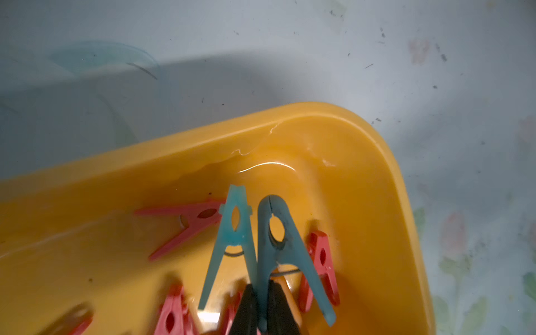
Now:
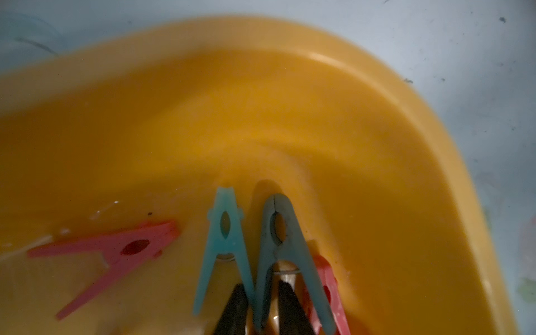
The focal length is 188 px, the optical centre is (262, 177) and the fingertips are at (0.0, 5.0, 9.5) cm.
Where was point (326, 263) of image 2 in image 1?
[324, 234]
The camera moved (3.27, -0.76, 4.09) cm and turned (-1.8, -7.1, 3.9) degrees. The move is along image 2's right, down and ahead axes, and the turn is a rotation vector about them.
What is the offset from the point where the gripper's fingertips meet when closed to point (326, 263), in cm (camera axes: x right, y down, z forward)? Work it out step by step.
In image 1: (324, 234)
Lens distortion: small
Corrected for the turn = (324, 234) rotated by (1.8, 7.1, -3.9) degrees = (354, 225)
Disparity in y = 225 - 263 = -38 px
Pixels from centre = 225 - 177 = 48 px
Depth = (focal length * move down - pixels from centre * move ahead) / disparity = (188 * (-0.76) - 48 * 4.09) / (-38) = (-142.88 - 196.32) / (-38) = -339.2 / (-38) = 8.9 cm
Right of the camera: about 3.0 cm
Down from the camera: about 3.8 cm
Offset = (right, down, depth) - fingertips = (3.0, 3.8, 8.9) - (0.0, 5.0, 9.5) = (3.0, -1.2, -0.6) cm
Between the fingers? maybe
